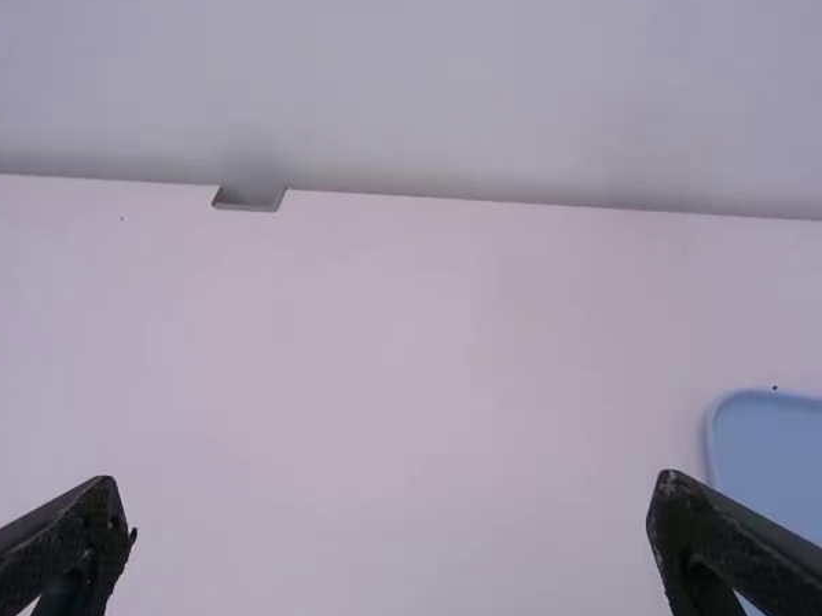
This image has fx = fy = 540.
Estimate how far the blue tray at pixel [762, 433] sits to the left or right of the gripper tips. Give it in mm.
227 to the right
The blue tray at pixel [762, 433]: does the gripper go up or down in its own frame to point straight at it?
down
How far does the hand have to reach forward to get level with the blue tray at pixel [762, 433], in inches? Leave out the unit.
7.4
